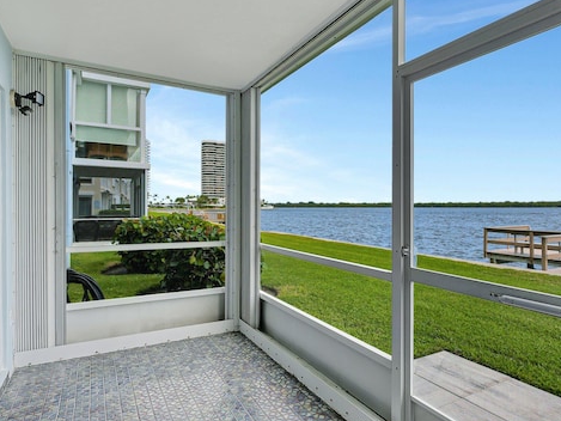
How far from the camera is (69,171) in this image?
3.46 metres

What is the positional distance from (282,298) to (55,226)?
2063mm

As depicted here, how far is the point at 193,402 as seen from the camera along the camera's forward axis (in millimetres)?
2539

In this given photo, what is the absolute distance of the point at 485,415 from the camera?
5.46 feet

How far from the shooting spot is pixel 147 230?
383cm

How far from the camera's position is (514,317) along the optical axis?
1558 mm

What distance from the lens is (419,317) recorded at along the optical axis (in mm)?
2007

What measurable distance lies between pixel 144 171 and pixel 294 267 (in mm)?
1757

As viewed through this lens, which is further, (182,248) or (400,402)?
(182,248)

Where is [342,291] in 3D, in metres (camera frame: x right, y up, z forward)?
(0.65, -0.85, 3.99)

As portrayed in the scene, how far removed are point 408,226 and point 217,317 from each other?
2.66 metres

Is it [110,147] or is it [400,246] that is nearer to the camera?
[400,246]

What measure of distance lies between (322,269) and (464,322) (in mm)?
2372

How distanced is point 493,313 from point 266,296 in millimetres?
2389

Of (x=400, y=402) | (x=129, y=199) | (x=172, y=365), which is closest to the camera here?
(x=400, y=402)

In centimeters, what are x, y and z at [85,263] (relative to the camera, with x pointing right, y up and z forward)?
(-176, -48, 357)

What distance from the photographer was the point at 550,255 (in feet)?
4.70

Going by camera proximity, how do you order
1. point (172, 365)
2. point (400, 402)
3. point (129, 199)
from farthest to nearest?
point (129, 199) > point (172, 365) > point (400, 402)

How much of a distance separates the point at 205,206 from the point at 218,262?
62cm

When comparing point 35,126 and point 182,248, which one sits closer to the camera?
point 35,126

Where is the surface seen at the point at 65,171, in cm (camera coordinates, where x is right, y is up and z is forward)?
(-184, 33, 338)

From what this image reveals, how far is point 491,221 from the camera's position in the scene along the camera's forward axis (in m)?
1.66

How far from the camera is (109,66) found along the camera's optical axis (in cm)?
349
